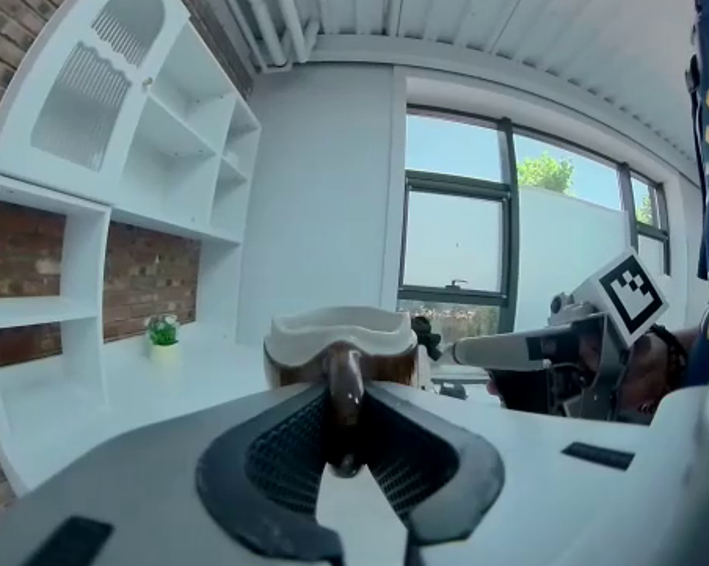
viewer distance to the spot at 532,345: 177 mm
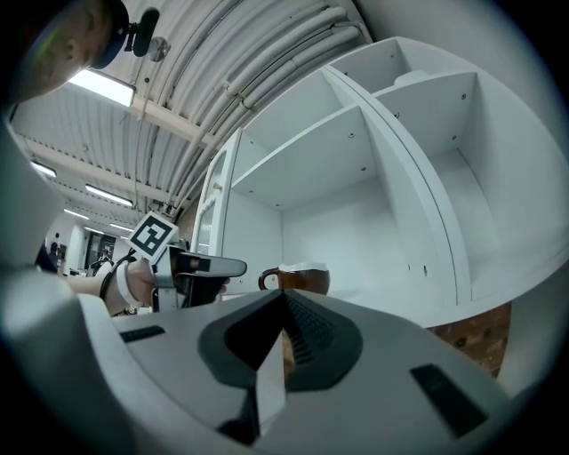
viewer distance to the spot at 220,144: 1272 mm
